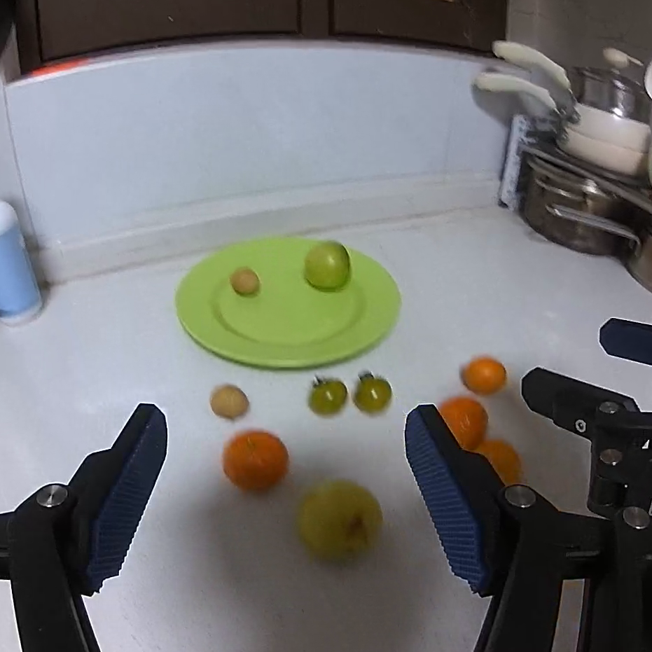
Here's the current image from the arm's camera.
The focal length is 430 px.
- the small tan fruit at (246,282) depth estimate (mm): 436
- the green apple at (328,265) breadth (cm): 4.9
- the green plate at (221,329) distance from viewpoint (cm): 38.9
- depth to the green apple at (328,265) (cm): 43.1
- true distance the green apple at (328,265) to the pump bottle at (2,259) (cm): 33.5
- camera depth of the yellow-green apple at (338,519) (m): 0.204
